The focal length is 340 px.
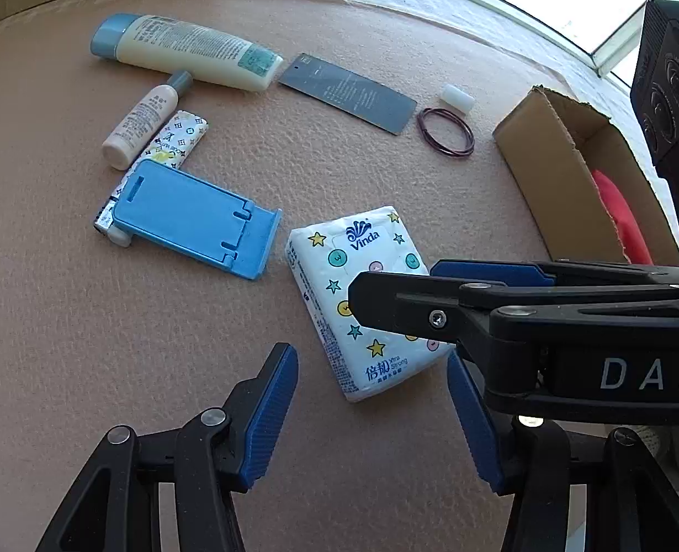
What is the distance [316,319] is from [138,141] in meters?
0.127

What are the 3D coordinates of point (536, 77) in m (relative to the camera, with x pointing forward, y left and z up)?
(0.367, -0.277, 0.287)

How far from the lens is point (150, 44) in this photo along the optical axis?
153 millimetres

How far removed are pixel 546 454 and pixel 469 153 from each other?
223 millimetres

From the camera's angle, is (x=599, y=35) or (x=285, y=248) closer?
(x=285, y=248)

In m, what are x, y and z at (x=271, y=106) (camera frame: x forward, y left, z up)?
(0.192, 0.044, 0.105)

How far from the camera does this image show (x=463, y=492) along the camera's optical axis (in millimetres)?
142

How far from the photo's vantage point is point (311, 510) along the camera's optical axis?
0.122 m

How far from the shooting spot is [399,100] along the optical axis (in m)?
0.230

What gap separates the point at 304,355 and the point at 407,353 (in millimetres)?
45

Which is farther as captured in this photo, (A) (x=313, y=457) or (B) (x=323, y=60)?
(B) (x=323, y=60)

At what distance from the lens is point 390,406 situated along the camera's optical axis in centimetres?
15.0

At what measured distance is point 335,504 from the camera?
12.6 centimetres

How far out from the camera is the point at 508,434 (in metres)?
0.068

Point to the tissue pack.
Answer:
(343, 281)

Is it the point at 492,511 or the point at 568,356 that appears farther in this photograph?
the point at 492,511

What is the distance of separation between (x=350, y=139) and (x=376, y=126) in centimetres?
2.6

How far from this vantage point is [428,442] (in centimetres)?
14.8
